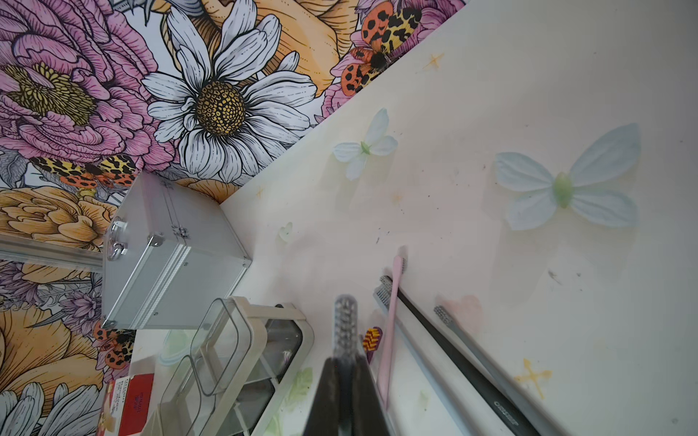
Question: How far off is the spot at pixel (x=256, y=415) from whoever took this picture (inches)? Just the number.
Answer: 12.6

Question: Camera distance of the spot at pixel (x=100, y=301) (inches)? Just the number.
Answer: 27.1

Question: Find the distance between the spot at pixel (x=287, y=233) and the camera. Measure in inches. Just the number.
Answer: 16.9

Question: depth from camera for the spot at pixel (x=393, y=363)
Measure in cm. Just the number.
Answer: 26.7

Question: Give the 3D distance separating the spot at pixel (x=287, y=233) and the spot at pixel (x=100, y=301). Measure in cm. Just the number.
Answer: 66.7

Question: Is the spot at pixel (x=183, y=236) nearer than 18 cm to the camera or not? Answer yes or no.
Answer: no

